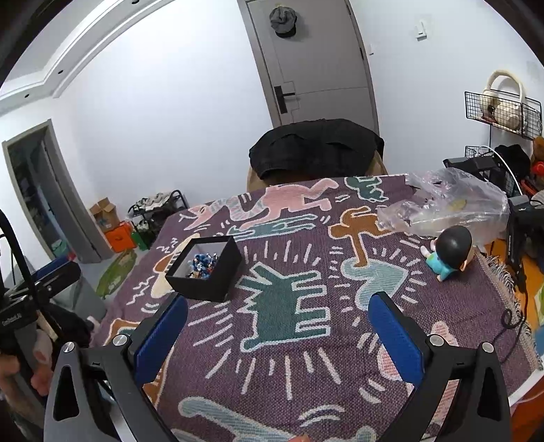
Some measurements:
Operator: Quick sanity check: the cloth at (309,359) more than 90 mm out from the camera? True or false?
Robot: True
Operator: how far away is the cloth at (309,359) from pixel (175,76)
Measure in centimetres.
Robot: Best guess: 207.3 cm.
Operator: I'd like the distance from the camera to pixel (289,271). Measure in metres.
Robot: Depth: 0.376 m.
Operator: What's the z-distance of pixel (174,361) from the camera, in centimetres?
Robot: Approximately 25.8 cm.
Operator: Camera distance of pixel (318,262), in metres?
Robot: Somewhere near 0.377 m.
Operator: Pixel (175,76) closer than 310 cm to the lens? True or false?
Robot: True
